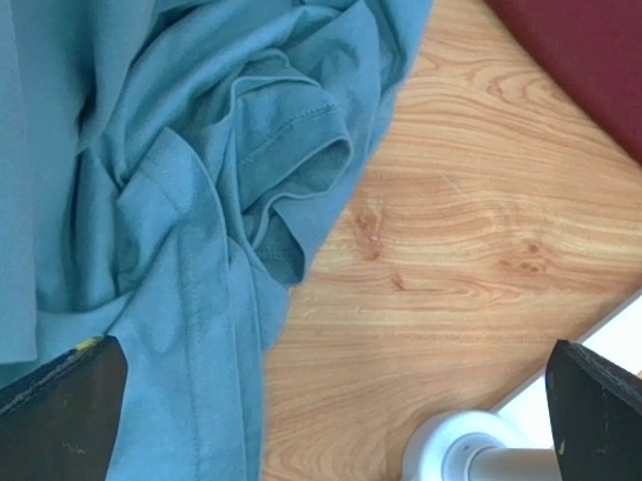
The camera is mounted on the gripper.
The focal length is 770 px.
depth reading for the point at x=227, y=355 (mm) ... 347
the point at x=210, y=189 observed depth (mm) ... 352
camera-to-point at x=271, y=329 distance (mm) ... 359
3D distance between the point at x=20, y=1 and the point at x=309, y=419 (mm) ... 225
